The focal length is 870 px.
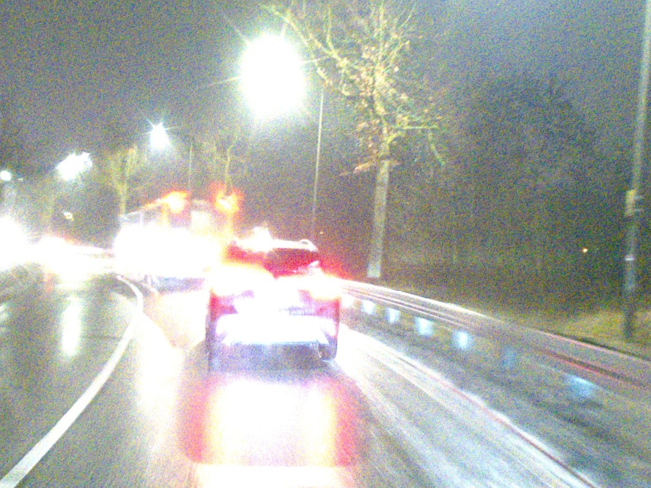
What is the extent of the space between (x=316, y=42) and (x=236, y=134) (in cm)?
2536

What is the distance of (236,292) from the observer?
1040cm

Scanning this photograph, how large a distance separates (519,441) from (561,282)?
1920cm

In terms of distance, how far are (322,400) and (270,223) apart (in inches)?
108

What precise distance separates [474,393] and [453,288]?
74.5 feet

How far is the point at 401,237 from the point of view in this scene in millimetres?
32295

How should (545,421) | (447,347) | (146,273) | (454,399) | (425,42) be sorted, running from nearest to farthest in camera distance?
1. (545,421)
2. (454,399)
3. (447,347)
4. (425,42)
5. (146,273)

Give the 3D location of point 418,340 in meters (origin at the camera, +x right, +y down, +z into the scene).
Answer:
(1.43, 1.41, 13.34)

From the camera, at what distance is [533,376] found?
961 cm

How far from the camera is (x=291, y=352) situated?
1044cm

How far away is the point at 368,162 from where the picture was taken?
2068cm

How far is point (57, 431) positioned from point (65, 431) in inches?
2.3

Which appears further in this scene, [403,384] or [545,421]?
[403,384]

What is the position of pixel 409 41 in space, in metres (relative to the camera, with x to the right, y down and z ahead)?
(1.83, -4.22, 18.98)

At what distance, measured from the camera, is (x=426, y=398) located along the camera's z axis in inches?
346

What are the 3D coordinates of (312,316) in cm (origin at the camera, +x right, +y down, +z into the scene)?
(-16, 83, 1053)

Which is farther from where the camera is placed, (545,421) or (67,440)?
(545,421)

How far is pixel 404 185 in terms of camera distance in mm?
34723

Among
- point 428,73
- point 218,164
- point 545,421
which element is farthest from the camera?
point 218,164

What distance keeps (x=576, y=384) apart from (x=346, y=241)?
341 cm

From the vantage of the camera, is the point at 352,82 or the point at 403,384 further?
the point at 352,82

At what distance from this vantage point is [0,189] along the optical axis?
4017cm

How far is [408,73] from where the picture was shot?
857 inches
